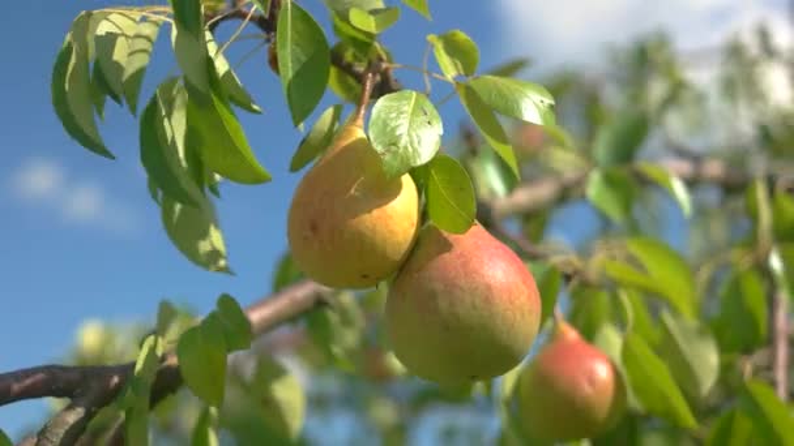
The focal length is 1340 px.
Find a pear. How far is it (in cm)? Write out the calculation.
Location: (351, 214)
Edges: (346, 287), (359, 106)
Size in pixels = √((359 - 346)² + (287 - 106)²) = 181 px
Actual size ≈ 8.1 cm
Depth = focal length × actual size / size in pixels = 1340 × 8.1 / 181 = 60.0 cm
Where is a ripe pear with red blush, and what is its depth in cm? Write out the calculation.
Location: (461, 307)
Edges: (440, 384), (482, 227)
Size in pixels = √((482 - 440)² + (384 - 227)²) = 163 px
Actual size ≈ 7.3 cm
Depth = focal length × actual size / size in pixels = 1340 × 7.3 / 163 = 60.0 cm
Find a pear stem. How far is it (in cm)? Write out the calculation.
Location: (365, 97)
Edges: (358, 123), (371, 69)
Size in pixels = √((371 - 358)² + (123 - 69)²) = 56 px
Actual size ≈ 2.7 cm
Depth = focal length × actual size / size in pixels = 1340 × 2.7 / 56 = 64.6 cm
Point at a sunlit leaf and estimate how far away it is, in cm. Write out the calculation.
Location: (76, 89)
Edges: (75, 20), (84, 146)
Size in pixels = √((84 - 75)² + (146 - 20)²) = 126 px
Actual size ≈ 5.8 cm
Depth = focal length × actual size / size in pixels = 1340 × 5.8 / 126 = 61.7 cm
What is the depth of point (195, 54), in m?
0.57
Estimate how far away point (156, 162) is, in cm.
59.1
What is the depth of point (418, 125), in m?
0.57
